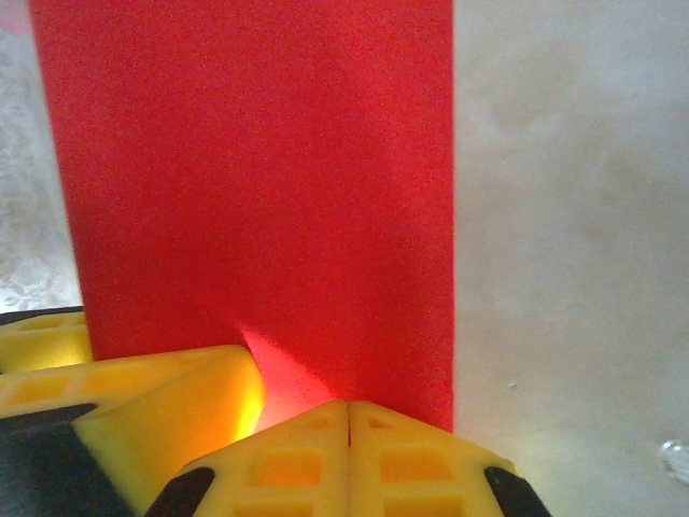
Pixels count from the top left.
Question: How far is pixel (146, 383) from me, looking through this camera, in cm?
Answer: Approximately 7.6 centimetres.

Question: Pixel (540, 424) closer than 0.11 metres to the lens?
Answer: Yes.

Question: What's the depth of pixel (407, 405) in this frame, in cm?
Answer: Approximately 8.2 centimetres.

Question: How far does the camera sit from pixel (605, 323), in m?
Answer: Approximately 0.058 metres.

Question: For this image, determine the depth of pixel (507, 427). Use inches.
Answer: Approximately 2.8 inches.

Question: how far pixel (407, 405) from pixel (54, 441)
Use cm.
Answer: Approximately 5.9 centimetres.

